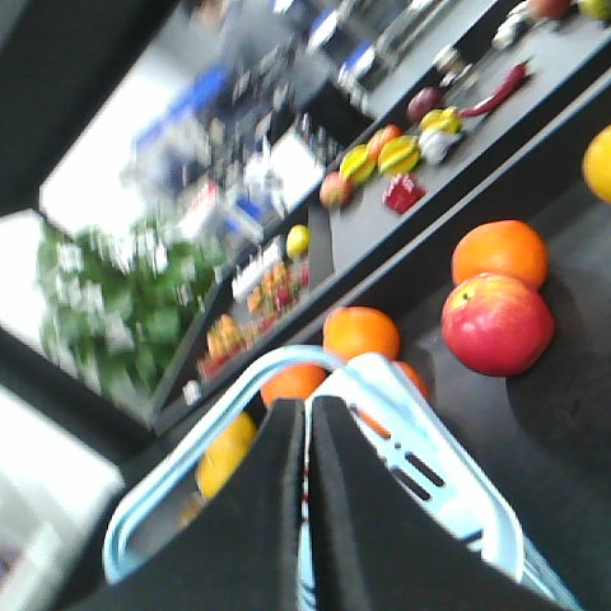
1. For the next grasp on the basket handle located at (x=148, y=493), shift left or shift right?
Left
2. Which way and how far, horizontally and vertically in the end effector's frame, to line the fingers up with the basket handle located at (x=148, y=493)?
Left 81 mm / down 156 mm
